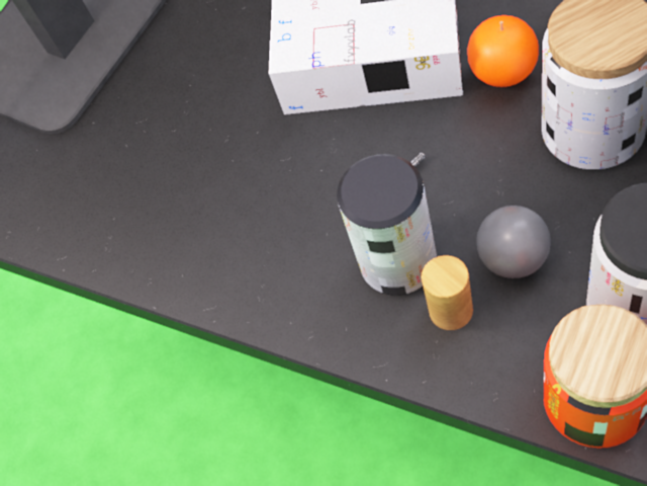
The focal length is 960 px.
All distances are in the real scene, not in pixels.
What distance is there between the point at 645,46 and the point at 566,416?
281 mm

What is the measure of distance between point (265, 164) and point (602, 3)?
1.092ft

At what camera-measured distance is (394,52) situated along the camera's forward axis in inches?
33.60

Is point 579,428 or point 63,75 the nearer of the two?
point 579,428

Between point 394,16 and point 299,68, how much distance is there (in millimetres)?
99

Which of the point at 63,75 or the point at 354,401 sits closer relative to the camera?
the point at 63,75

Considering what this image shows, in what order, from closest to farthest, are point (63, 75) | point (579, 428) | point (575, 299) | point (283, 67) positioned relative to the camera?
point (579, 428)
point (575, 299)
point (283, 67)
point (63, 75)

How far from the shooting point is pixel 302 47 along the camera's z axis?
2.877 feet

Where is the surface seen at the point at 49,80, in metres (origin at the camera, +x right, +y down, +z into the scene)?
(-0.284, -0.168, 0.992)

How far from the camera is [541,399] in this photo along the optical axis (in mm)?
743

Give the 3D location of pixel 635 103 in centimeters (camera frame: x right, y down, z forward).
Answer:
(24.6, -11.0, 75.4)

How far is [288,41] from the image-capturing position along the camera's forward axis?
88.4cm

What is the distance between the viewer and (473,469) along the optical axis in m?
1.483

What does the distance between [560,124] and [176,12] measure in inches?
17.47

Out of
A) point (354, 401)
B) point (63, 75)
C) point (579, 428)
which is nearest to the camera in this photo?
point (579, 428)

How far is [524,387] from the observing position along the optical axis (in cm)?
75.0

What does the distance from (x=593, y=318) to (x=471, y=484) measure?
2.865 feet

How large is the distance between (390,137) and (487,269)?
0.165 meters

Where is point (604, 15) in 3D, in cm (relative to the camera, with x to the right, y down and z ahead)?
(21.6, -17.5, 73.6)

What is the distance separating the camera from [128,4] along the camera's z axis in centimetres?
102.3

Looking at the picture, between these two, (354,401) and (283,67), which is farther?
(354,401)

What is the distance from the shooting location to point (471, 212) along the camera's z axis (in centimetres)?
83.4

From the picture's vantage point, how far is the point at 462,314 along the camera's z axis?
0.764 metres
